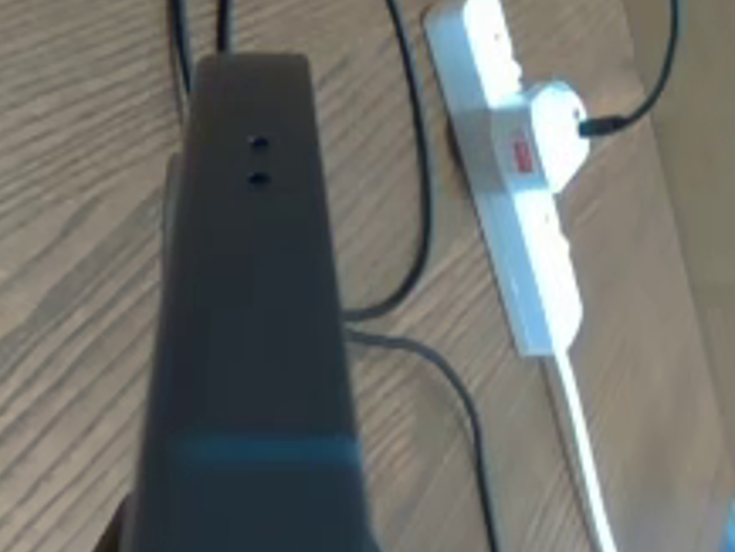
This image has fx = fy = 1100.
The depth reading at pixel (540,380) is 26.4 inches.
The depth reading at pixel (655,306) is 35.3 inches.
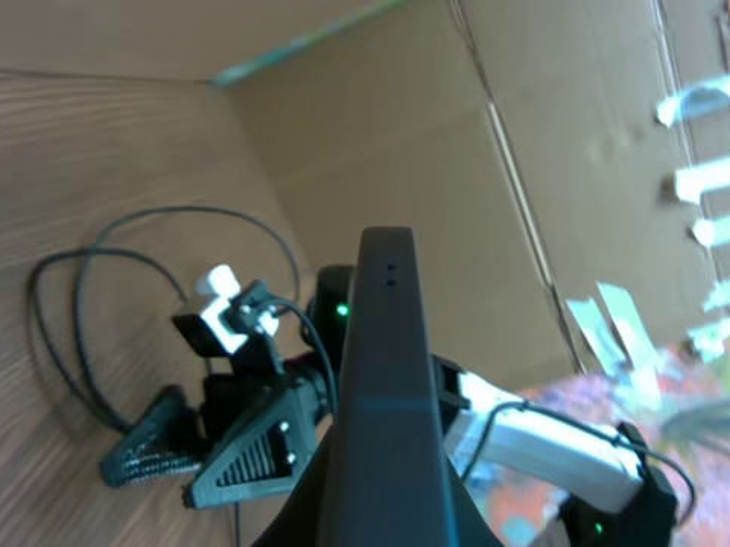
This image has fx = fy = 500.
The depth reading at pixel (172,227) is 24.2 inches.
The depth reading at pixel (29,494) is 13.5 inches.
